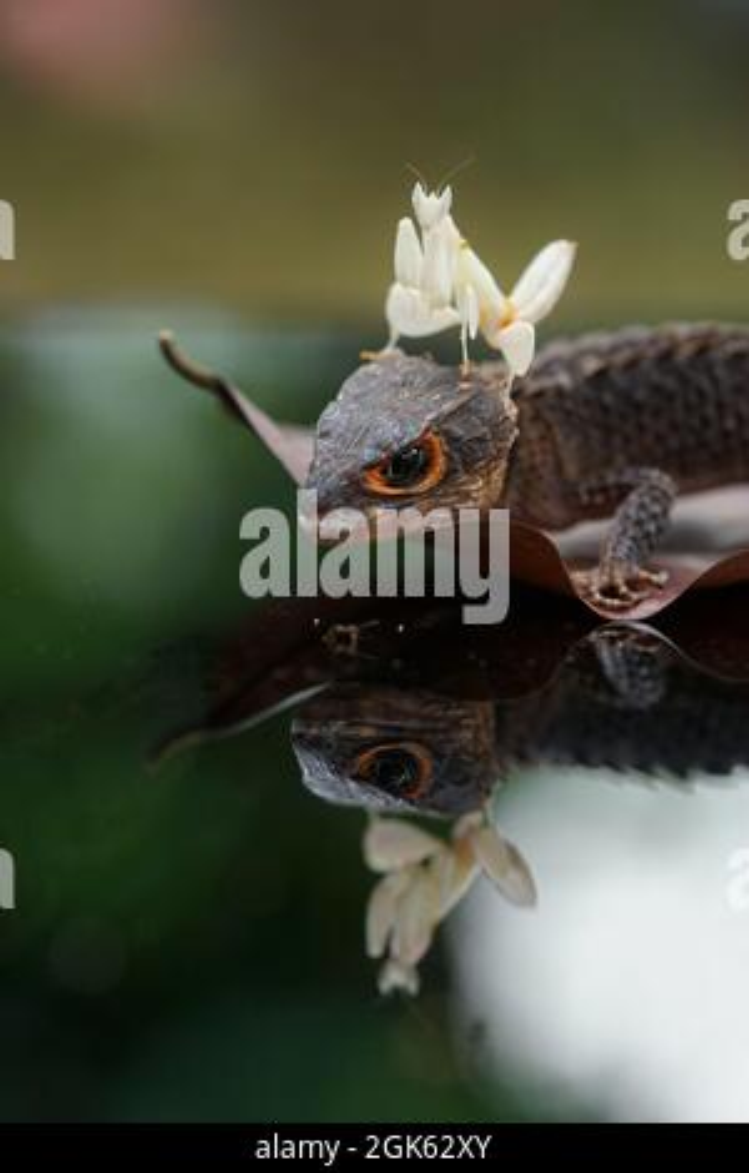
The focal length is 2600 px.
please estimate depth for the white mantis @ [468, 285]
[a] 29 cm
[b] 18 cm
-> [a]
